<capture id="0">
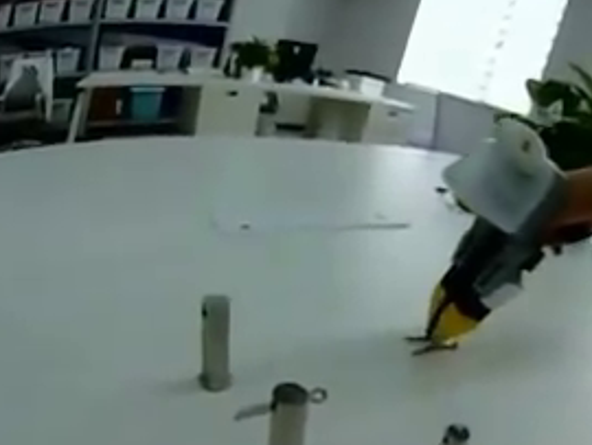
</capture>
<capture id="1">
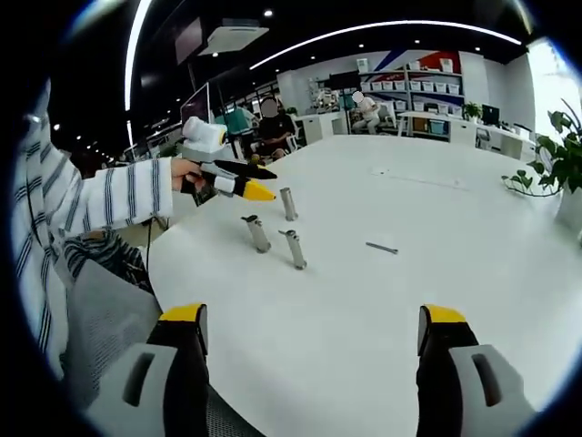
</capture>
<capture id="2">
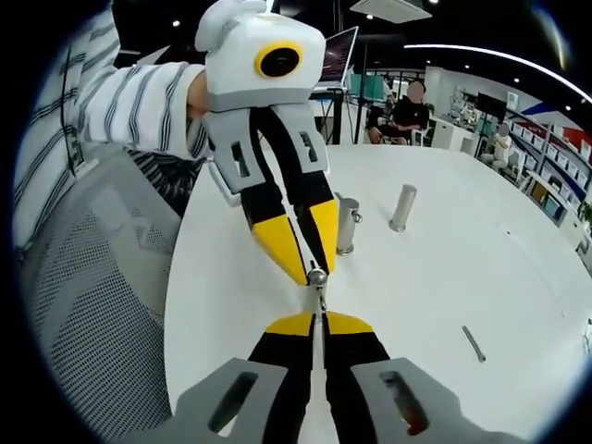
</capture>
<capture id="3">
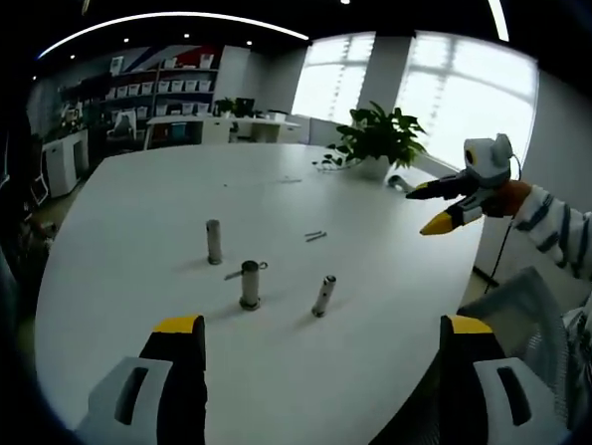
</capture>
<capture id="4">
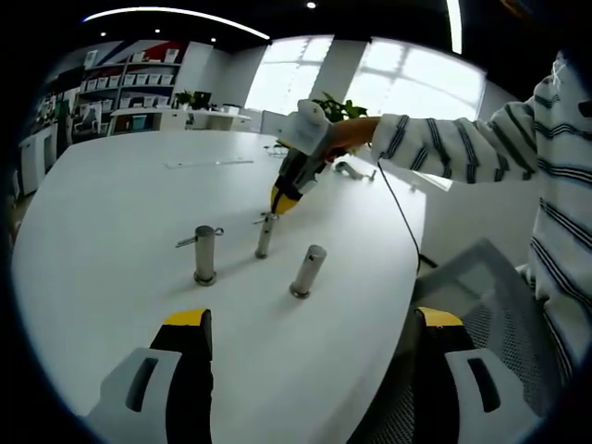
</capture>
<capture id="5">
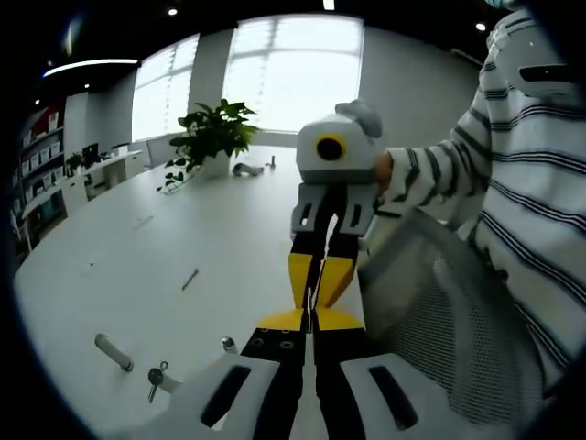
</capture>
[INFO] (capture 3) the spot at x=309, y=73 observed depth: 3.551 m
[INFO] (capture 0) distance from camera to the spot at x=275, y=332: 0.388 m
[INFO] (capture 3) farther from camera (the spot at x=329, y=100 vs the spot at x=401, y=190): the spot at x=329, y=100
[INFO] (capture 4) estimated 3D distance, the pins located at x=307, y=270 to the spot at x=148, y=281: 0.180 m
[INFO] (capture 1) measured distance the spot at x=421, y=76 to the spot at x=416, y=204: 5.360 m
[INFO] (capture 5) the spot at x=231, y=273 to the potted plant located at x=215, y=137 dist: 0.648 m
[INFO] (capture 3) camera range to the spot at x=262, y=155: 0.904 m
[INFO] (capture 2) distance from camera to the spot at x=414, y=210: 0.299 m
